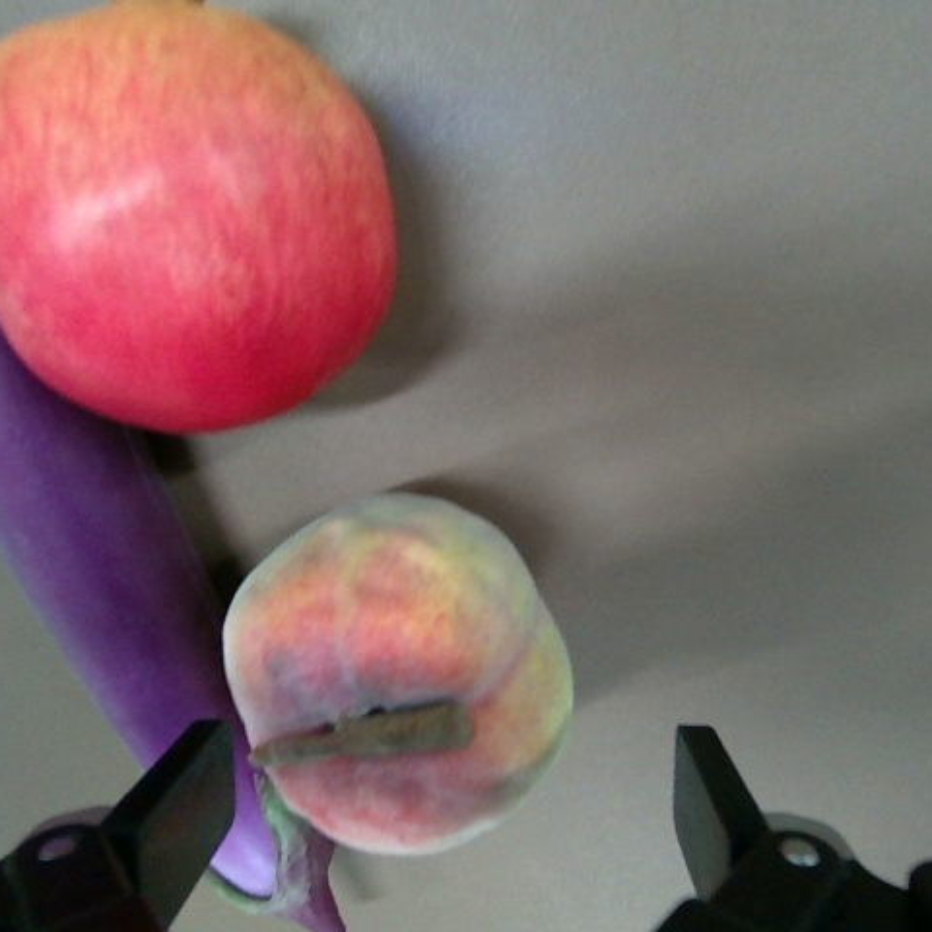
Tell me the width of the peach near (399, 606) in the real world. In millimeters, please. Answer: 65 mm
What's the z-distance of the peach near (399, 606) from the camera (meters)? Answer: 0.14 m
